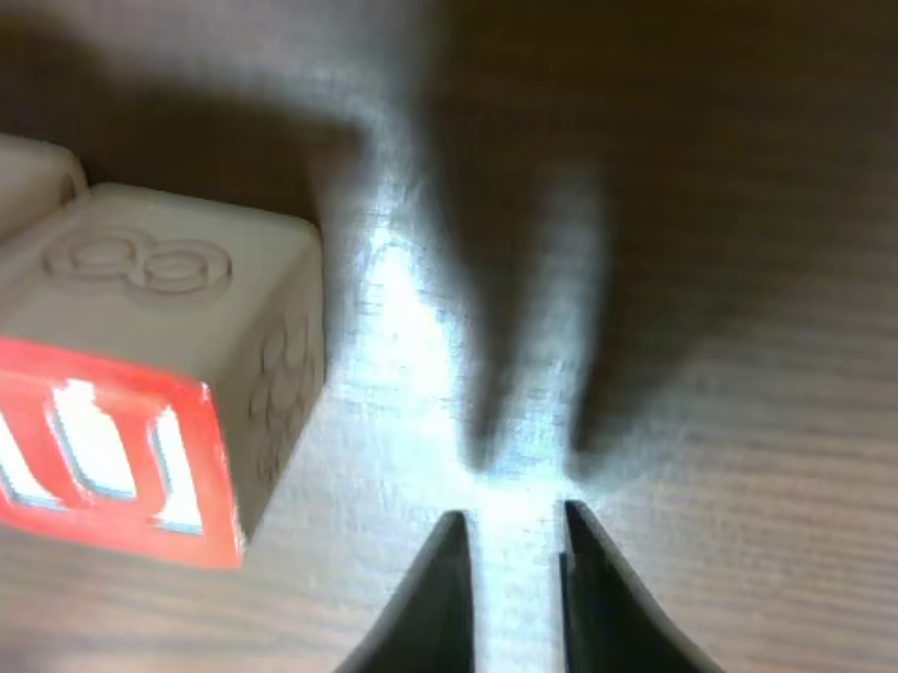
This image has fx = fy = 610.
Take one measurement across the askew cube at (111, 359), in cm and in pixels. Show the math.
Physical size ≈ 4.2 cm
Opposite edges: (75, 539), (145, 191)
Size in pixels = √((145 − 75)² + (539 − 191)²) = 355 px
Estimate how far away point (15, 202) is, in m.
0.065
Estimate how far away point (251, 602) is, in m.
0.137
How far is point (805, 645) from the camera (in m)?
0.126
